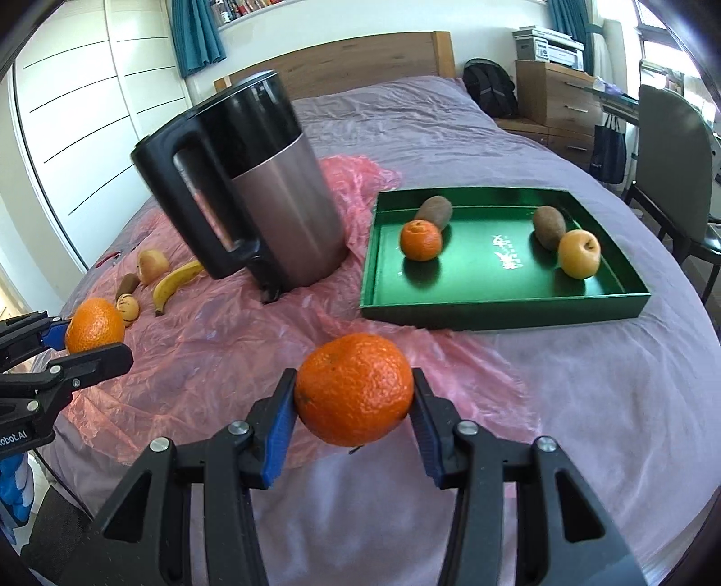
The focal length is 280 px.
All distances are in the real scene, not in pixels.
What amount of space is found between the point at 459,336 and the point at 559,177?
17.42 inches

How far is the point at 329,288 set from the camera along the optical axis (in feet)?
0.949

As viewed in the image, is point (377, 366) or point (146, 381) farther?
point (146, 381)

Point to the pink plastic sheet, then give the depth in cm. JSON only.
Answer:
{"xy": [216, 333], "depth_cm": 27.4}

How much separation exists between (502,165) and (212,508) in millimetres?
594

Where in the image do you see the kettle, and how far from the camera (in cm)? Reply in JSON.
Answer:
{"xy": [275, 198], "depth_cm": 24.3}

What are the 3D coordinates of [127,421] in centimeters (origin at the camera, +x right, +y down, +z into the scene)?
(-24.4, 12.9, 20.7)

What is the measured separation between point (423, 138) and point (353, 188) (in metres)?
0.382

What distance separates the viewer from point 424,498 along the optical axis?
13.2 centimetres

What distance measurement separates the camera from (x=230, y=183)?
0.213 metres

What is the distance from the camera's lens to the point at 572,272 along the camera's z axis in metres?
0.213

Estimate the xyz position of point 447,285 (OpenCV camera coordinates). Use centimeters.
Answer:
(9.2, -1.7, 25.8)

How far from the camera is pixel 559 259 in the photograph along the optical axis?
229 millimetres

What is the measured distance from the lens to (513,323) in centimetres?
20.0

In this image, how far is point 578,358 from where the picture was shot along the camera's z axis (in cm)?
16.4

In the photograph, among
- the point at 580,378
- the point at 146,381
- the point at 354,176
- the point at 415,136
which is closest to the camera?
the point at 580,378

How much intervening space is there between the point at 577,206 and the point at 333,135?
774 millimetres

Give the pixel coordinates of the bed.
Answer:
(585, 382)

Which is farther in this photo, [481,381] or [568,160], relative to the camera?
[568,160]

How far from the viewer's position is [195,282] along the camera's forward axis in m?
0.363

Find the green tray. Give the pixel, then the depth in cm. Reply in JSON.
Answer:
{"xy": [495, 310], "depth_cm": 19.7}
